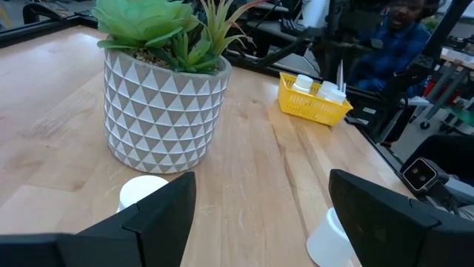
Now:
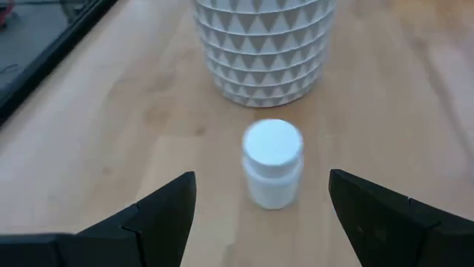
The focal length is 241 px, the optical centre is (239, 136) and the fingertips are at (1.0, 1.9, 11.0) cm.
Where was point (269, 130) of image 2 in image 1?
[147, 183]
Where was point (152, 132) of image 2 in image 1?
[16, 178]
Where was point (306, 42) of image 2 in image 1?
[196, 123]
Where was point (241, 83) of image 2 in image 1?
[134, 146]
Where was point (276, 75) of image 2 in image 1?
[168, 144]
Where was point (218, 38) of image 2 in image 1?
[121, 102]
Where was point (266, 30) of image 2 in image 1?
[165, 105]
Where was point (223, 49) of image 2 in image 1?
[123, 111]
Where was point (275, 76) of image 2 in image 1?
[167, 145]
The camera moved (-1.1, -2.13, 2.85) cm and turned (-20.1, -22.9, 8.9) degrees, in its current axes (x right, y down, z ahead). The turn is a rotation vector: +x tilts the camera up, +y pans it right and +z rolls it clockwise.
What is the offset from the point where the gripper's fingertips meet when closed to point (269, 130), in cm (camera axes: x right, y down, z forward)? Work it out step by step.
Match in image 1: (147, 183)
Lens distortion: small
Corrected for the turn = (147, 183) rotated by (20.1, 22.9, -8.9) degrees = (250, 102)
Parallax in y = 102 - 130 = -28 px
Pixels from centre = 102 - 136 = -34 px
Depth = (focal length × move down - pixels from centre × move ahead) / parallax = (241 × (-2.13) - (-34) × 2.85) / (-28) = (-513.33 - (-96.9)) / (-28) = -416.43 / (-28) = 14.9 cm
Right of the camera = (x - centre x) × depth / focal length = (269 - 239) × 14.9 / 241 = 1.9 cm
Down from the camera = (y - centre y) × depth / focal length = (130 - 136) × 14.9 / 241 = -0.4 cm
From the fingertips = (right, down, depth) - fingertips = (1.9, -0.4, 14.9) - (1.0, 1.9, 11.0) = (0.9, -2.3, 3.9) cm
Between the fingers? no
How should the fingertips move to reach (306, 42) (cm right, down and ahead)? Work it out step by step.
Match in image 1: (196, 123)
Lens distortion: small
Corrected for the turn = (196, 123) rotated by (20.1, 22.9, -8.9) degrees = (286, 31)
Parallax in x = 286 - 306 = -20 px
Pixels from centre = 286 - 239 = 47 px
Depth = (focal length × move right - pixels from centre × move ahead) / parallax = (241 × (-1.1) - 47 × 2.85) / (-20) = (-265.1 - 133.95) / (-20) = -399.05 / (-20) = 20.0 cm
Right of the camera = (x - centre x) × depth / focal length = (306 - 239) × 20.0 / 241 = 5.6 cm
Down from the camera = (y - centre y) × depth / focal length = (42 - 136) × 20.0 / 241 = -7.8 cm
From the fingertips = (right, down, depth) - fingertips = (5.6, -7.8, 20.0) - (1.0, 1.9, 11.0) = (4.6, -9.7, 9.0) cm
Between the fingers? no
